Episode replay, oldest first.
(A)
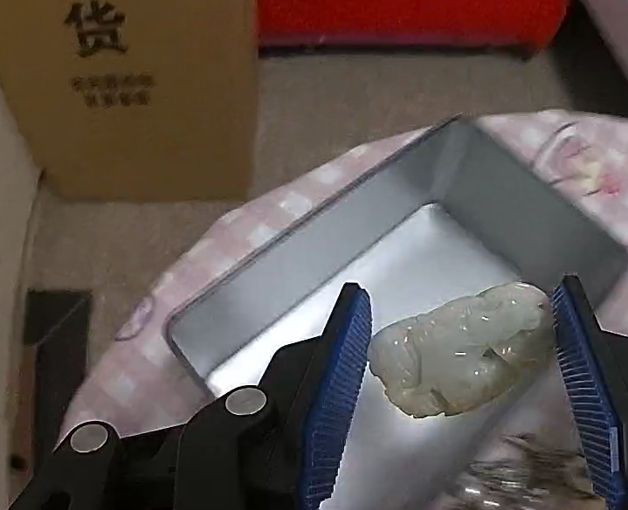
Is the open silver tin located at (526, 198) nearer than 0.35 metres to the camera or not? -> Yep.
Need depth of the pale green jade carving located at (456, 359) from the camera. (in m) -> 0.116
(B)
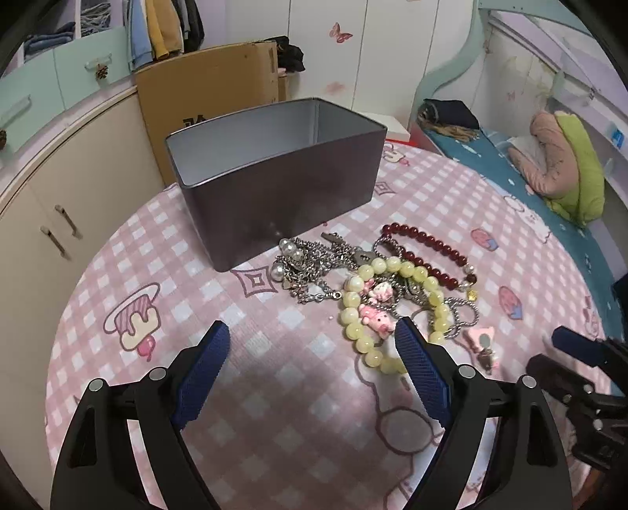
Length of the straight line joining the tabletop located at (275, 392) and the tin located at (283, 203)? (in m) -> 0.107
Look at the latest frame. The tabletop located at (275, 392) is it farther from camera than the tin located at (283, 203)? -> Nope.
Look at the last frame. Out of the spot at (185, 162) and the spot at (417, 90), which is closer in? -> spot at (185, 162)
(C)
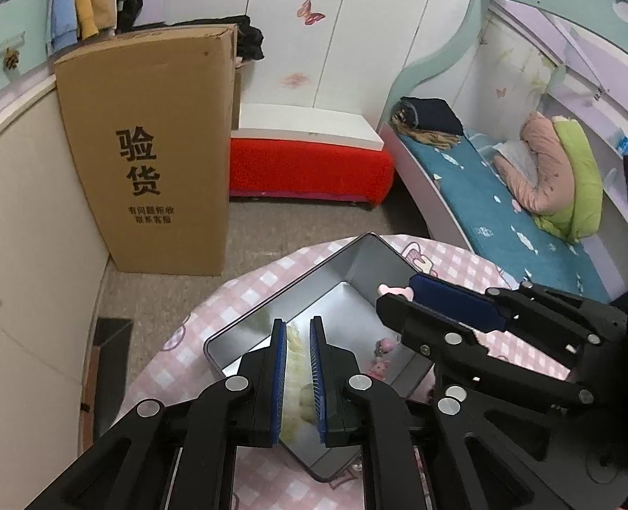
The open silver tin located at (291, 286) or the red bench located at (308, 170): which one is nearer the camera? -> open silver tin
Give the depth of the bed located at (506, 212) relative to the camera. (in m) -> 1.046
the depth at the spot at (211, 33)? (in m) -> 0.422
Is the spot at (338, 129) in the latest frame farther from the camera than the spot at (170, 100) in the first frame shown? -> Yep.
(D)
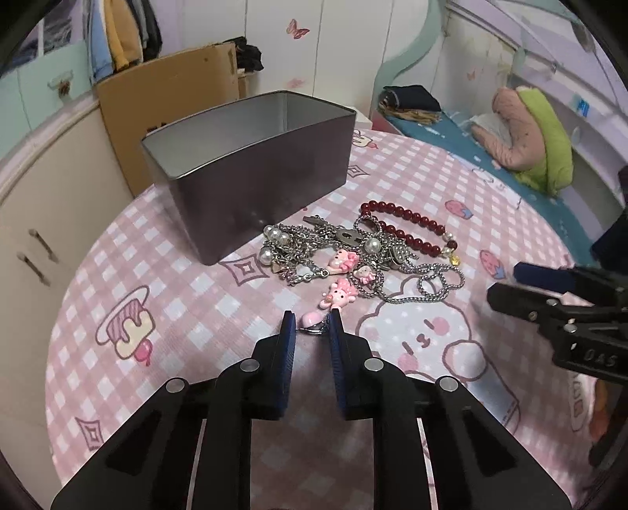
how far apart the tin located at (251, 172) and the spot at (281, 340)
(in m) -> 0.091
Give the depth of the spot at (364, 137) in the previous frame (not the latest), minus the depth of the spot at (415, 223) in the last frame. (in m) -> 0.989
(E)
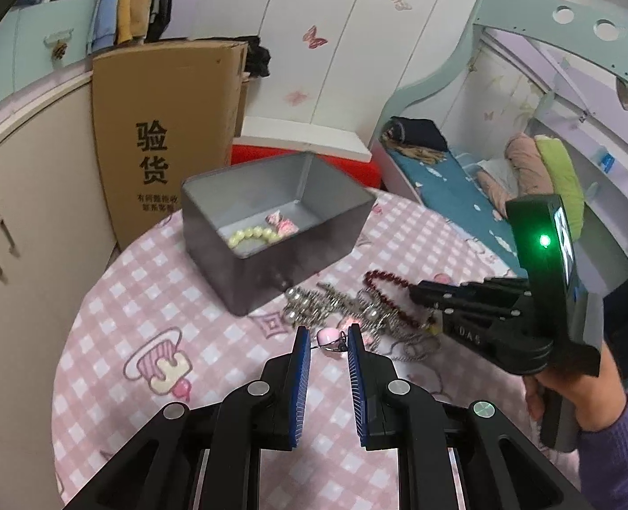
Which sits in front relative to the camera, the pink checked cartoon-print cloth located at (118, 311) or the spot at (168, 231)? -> pink checked cartoon-print cloth located at (118, 311)
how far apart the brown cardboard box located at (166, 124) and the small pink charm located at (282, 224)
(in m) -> 0.642
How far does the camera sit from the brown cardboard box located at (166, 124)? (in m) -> 0.647
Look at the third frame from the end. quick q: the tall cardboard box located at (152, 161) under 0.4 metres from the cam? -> Nope.
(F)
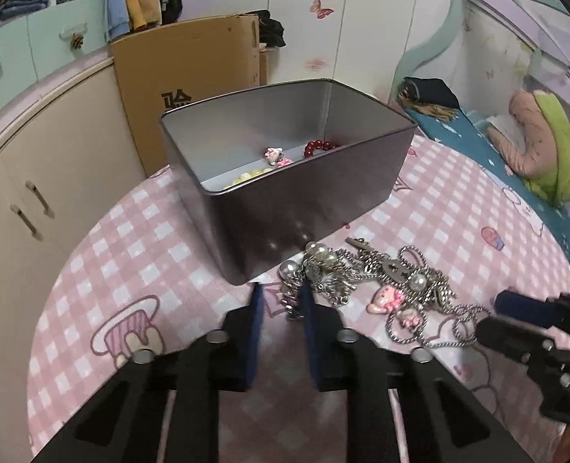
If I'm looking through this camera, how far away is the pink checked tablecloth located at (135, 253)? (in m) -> 0.140
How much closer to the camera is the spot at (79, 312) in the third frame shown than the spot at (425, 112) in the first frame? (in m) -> 0.569
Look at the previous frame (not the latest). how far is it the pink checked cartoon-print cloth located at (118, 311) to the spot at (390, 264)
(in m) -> 0.263
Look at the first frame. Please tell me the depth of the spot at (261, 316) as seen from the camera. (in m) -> 0.217
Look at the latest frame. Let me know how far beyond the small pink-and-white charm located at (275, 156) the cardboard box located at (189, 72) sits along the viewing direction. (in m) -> 0.369
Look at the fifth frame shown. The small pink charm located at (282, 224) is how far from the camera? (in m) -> 0.278
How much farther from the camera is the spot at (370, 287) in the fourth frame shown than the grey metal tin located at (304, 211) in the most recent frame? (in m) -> 0.027
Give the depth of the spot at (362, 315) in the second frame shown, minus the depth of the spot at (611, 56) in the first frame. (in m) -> -1.200
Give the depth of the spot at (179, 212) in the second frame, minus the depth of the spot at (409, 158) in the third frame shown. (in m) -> -0.999
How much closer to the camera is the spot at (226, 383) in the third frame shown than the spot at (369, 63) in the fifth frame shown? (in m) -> 1.111
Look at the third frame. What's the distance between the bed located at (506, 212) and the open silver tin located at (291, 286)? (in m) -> 1.263
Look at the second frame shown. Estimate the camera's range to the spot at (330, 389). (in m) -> 0.112
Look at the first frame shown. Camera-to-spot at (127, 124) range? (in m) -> 0.912
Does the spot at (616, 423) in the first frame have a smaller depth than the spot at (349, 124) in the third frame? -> Yep.
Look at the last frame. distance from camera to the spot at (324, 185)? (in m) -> 0.114
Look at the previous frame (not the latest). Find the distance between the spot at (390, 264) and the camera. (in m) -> 0.285
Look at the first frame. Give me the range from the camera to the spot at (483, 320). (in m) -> 0.116
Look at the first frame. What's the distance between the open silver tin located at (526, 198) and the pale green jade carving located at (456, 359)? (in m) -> 0.115
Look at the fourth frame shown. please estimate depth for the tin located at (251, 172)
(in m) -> 0.127
